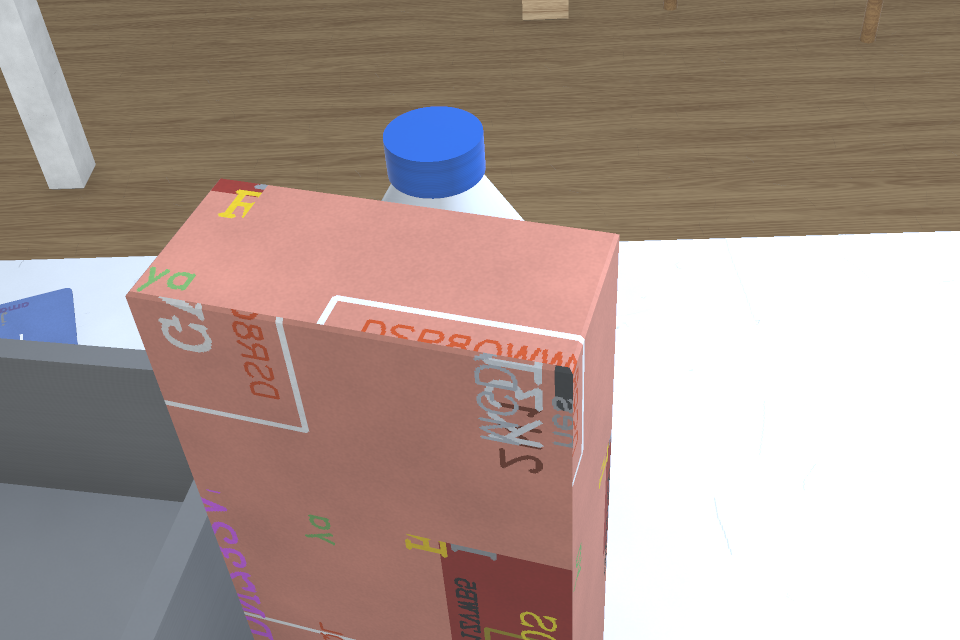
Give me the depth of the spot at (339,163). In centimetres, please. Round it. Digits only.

178

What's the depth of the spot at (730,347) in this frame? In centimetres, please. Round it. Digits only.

45

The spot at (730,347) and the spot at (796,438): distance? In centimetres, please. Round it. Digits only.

5

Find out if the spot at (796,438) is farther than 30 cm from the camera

Yes.

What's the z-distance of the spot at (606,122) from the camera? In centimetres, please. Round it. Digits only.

182

